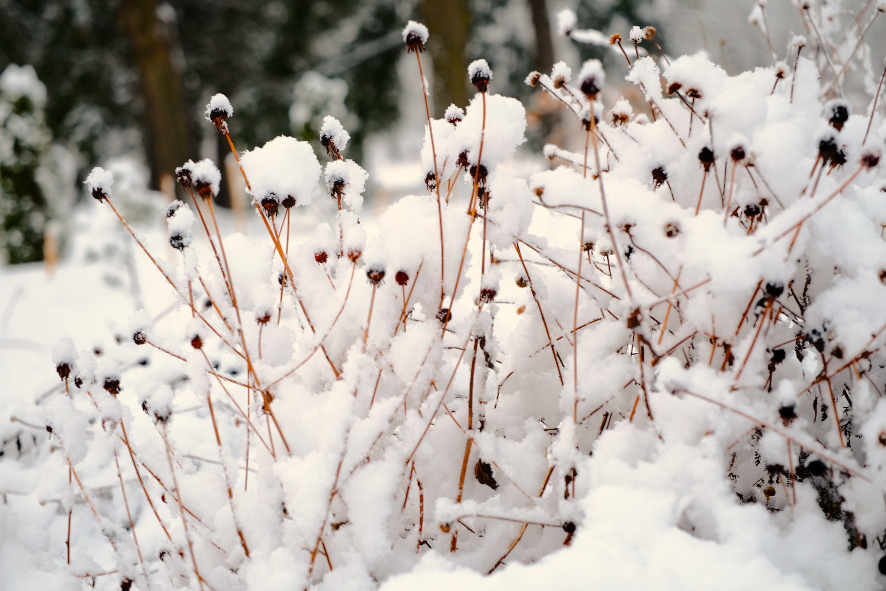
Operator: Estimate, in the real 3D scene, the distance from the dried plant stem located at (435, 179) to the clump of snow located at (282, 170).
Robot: 5.9 in.
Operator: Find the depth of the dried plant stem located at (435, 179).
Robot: 28.3 in.
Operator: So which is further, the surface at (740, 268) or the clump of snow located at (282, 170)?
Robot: The clump of snow located at (282, 170).
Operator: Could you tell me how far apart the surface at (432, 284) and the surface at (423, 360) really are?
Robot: 3.6 in.
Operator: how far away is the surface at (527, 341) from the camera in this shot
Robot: 31.3 in.
